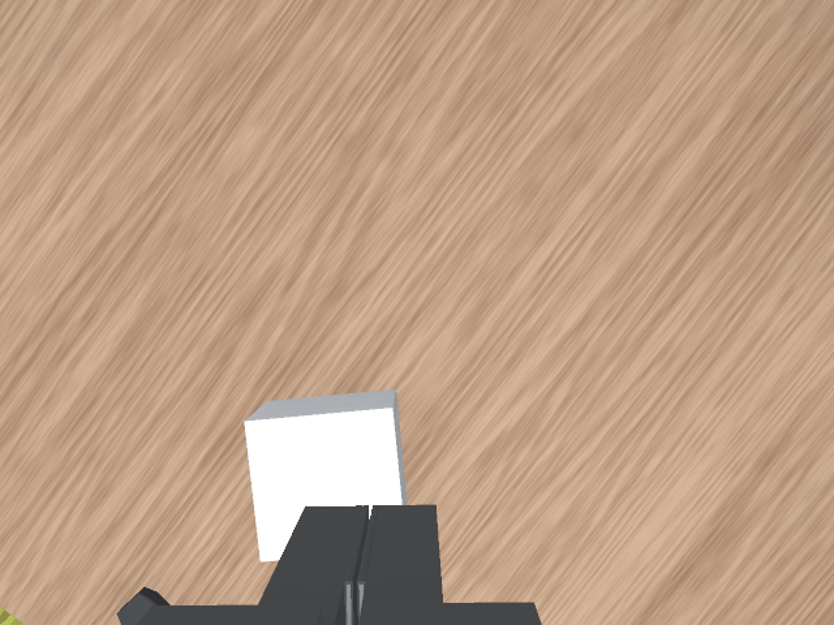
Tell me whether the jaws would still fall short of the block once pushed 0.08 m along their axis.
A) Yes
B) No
A
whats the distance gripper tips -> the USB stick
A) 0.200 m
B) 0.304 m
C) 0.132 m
A
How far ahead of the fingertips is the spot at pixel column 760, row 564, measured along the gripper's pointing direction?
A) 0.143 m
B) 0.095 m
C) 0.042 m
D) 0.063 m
A
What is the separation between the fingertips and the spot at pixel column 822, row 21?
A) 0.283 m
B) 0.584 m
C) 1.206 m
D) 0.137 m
A
